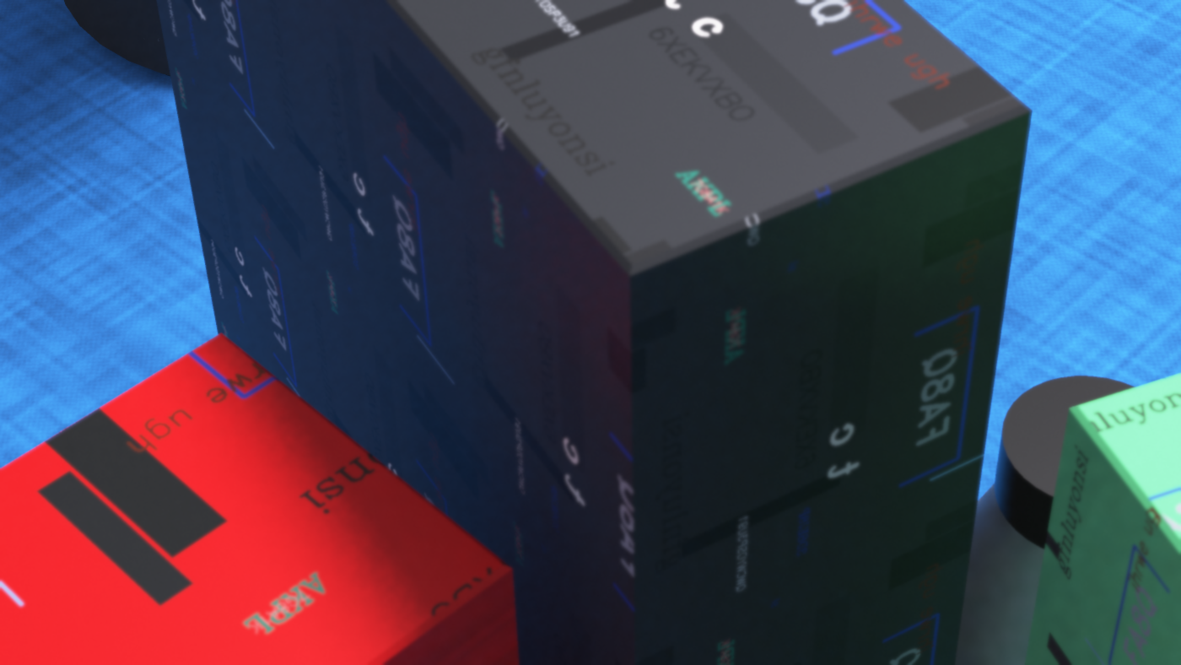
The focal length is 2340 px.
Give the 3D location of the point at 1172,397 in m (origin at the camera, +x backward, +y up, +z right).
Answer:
(-0.302, -0.008, 0.075)

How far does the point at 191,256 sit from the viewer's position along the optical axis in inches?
23.80

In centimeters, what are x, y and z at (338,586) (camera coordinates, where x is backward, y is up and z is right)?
(-30.3, -3.3, -3.3)

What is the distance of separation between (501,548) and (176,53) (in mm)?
122

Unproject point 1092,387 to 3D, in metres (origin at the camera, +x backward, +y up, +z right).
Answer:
(-0.395, -0.009, 0.085)

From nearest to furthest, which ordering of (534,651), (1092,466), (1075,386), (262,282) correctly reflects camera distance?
(1092,466) → (534,651) → (1075,386) → (262,282)

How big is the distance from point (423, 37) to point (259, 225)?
0.119 metres

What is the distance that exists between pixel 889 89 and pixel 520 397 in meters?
0.068

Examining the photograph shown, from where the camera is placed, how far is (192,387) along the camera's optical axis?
0.330 metres

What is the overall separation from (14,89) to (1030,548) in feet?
1.216

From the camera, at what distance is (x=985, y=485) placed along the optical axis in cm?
54.2

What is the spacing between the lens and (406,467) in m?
0.387

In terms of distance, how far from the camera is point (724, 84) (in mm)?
293

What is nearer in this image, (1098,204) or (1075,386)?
(1075,386)

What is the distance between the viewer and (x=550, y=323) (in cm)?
29.9

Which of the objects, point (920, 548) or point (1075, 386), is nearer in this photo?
point (920, 548)

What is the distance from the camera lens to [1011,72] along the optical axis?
65.2 centimetres

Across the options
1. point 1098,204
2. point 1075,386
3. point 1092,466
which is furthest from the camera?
point 1098,204

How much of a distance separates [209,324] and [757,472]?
0.304 meters

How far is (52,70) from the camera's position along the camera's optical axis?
66.3 centimetres

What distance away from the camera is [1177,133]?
632mm

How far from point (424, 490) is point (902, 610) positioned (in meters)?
0.082
